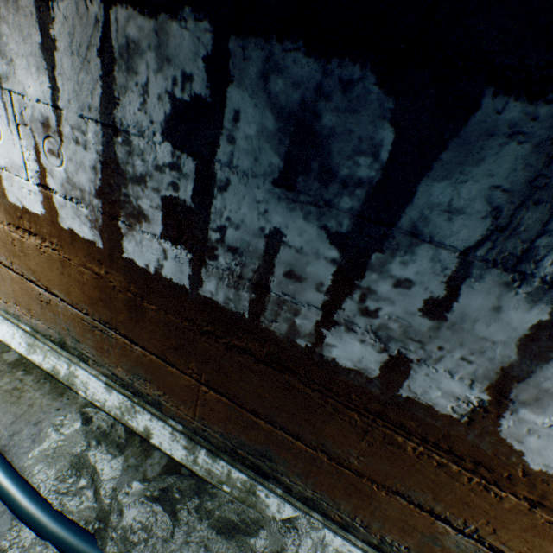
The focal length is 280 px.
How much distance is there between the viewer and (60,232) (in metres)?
1.28

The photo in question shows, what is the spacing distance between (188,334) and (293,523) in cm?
108

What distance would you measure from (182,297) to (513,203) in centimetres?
107

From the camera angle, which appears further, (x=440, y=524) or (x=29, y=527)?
(x=29, y=527)

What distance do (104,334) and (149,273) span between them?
621 mm

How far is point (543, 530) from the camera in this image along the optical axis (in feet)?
2.92

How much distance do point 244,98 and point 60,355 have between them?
1.94 metres

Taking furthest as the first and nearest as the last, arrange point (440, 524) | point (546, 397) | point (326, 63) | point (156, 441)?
point (156, 441)
point (440, 524)
point (546, 397)
point (326, 63)

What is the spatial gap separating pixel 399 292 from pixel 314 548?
1.40 meters

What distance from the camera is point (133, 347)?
4.69 ft

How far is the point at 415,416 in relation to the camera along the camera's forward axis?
91 cm

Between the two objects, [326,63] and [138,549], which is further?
[138,549]

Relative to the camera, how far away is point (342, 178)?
71 centimetres

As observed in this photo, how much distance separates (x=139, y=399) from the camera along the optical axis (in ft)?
5.33

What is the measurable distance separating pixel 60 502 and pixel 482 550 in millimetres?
1760

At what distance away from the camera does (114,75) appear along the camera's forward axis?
849 millimetres

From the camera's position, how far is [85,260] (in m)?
1.29

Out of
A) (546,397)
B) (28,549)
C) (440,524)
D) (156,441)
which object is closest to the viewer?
(546,397)

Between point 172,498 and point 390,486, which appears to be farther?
point 172,498

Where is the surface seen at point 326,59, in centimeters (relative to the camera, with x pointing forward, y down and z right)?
(62, -49, 11)

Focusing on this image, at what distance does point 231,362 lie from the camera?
1.17m

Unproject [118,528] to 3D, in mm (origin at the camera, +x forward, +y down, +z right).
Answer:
(1205, 1098, -687)

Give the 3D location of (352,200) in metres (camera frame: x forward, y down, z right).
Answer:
(0.72, -0.20, 0.20)
